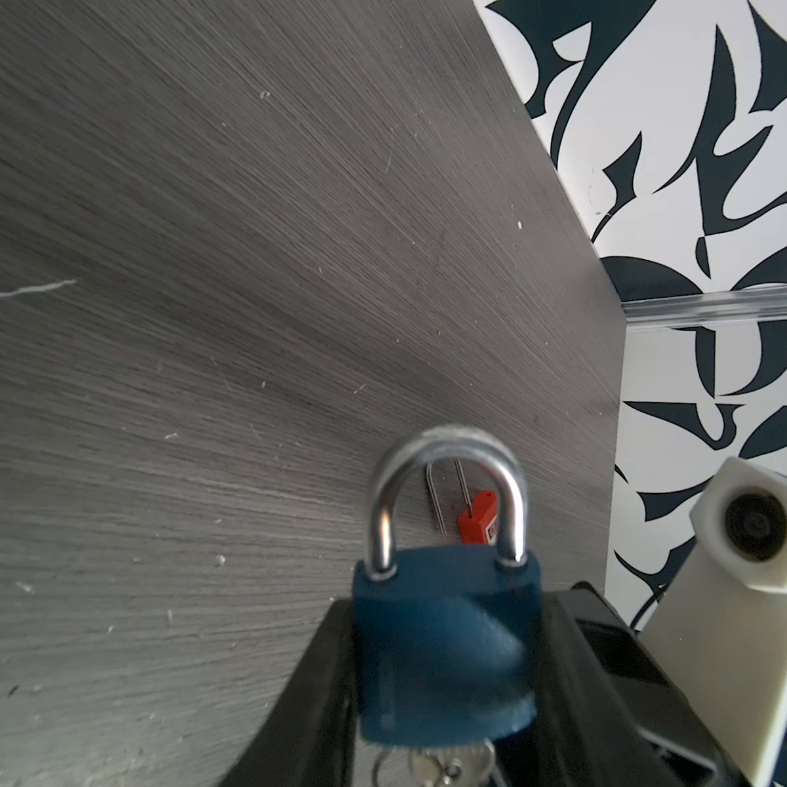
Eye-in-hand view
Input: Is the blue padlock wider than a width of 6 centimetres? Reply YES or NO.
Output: NO
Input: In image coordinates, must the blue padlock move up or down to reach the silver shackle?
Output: up
